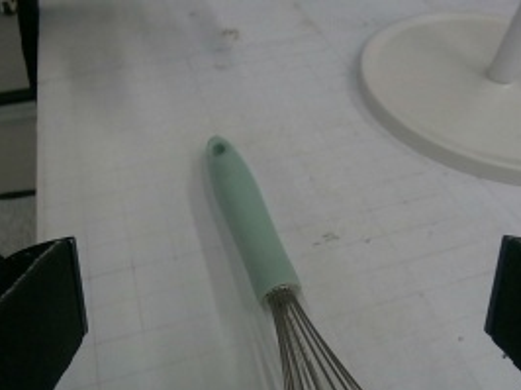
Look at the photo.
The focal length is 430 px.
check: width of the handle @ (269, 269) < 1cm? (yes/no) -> No.
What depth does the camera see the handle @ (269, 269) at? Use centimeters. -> 20.0
